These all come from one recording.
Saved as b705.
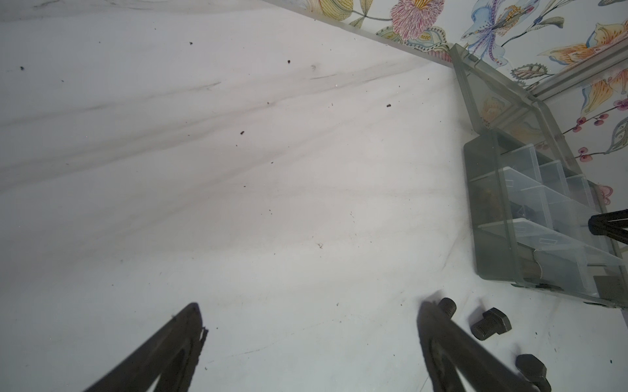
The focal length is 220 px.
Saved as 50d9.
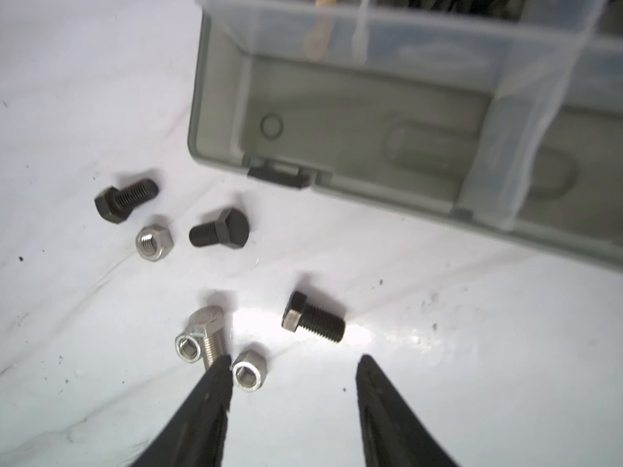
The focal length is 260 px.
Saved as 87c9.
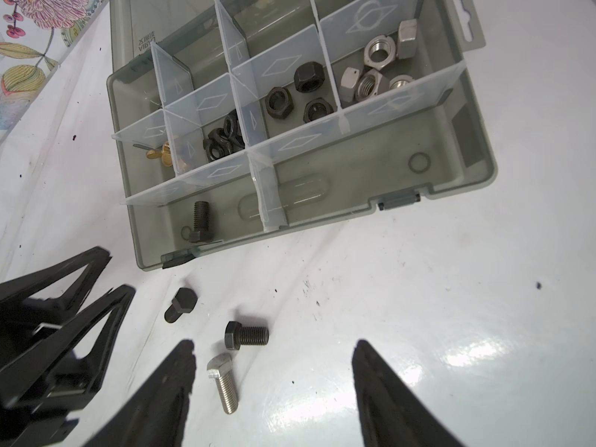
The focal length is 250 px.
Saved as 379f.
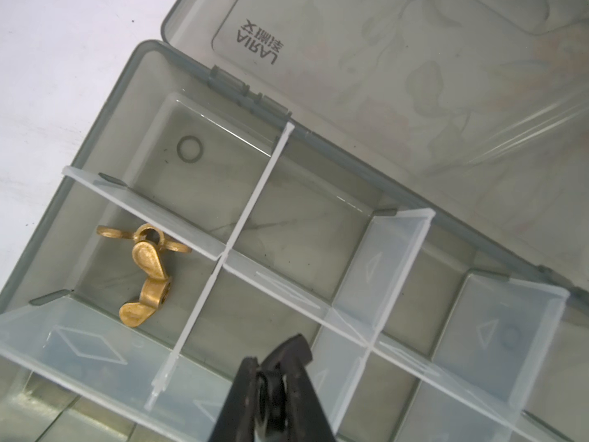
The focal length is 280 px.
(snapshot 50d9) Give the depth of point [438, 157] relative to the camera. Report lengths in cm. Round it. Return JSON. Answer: {"answer_cm": 16}
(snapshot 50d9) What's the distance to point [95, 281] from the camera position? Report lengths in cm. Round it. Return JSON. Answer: {"answer_cm": 23}
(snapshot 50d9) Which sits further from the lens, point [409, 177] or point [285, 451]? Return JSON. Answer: {"answer": "point [285, 451]"}
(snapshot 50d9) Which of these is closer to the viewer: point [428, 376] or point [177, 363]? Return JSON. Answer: {"answer": "point [428, 376]"}
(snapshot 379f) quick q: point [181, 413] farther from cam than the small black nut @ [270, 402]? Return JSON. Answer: {"answer": true}
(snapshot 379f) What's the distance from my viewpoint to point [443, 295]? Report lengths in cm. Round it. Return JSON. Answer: {"answer_cm": 19}
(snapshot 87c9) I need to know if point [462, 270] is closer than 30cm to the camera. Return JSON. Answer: {"answer": true}
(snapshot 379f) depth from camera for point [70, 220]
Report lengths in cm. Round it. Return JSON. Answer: {"answer_cm": 12}
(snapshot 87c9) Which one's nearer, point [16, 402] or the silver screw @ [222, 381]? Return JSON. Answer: {"answer": "point [16, 402]"}
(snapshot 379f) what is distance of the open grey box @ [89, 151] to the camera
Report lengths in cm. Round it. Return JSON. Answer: {"answer_cm": 11}
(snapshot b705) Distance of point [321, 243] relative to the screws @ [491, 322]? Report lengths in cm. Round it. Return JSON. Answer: {"answer_cm": 22}
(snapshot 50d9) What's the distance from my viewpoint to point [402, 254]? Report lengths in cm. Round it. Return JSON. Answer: {"answer_cm": 17}
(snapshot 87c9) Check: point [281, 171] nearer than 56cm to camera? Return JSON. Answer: {"answer": true}
